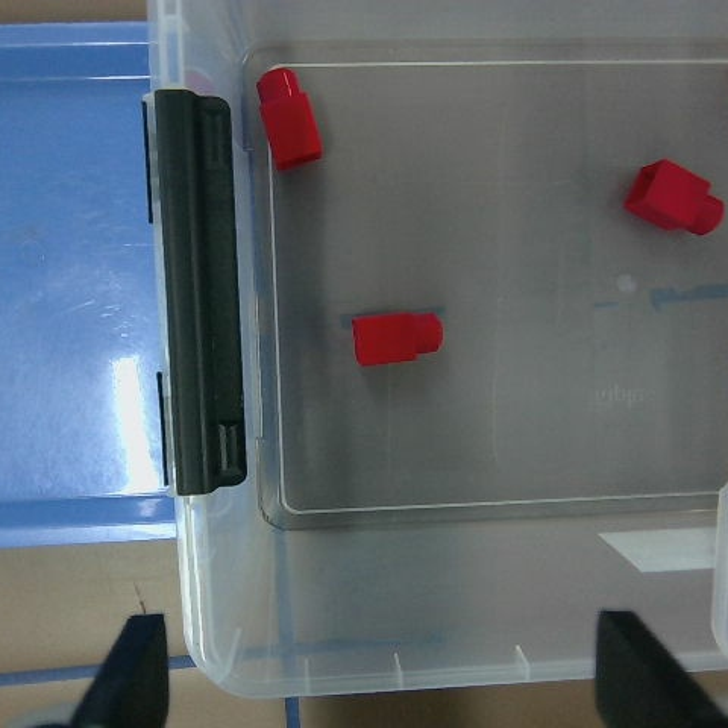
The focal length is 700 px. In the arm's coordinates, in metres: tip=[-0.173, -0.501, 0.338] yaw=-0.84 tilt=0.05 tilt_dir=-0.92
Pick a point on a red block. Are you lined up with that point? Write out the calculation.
Red block: at (291, 132)
Spot straight below the gripper: (326, 397)
Error right in the image: about -0.021 m
Error up in the image: about 0.173 m
Image right, in the arm's axes = (cos(yaw), sin(yaw)) = (cos(-0.84), sin(-0.84)) = (0.667, -0.745)
Image up, in the arm's axes = (-sin(yaw), cos(yaw)) = (0.745, 0.667)
Move = error right * image right + error up * image up = -0.021 * (0.667, -0.745) + 0.173 * (0.745, 0.667) = (0.115, 0.131) m
Target = tip + move = (-0.173, -0.501) + (0.115, 0.131) = (-0.058, -0.370) m
Length of the move = sqrt(0.115^2 + 0.131^2) = 0.174 m
Lined up (within 0.02 m)? 0.174 >= 0.02, so no
